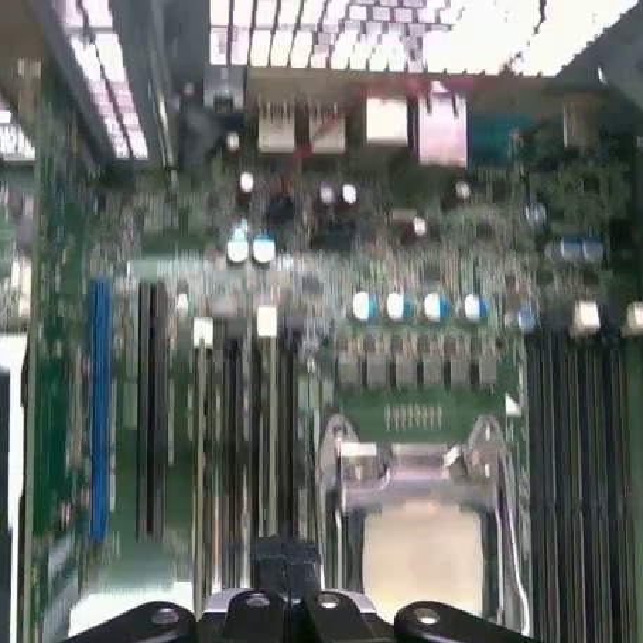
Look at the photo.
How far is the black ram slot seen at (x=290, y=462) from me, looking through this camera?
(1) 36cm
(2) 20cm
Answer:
(2) 20cm
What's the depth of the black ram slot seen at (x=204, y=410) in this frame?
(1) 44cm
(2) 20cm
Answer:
(2) 20cm
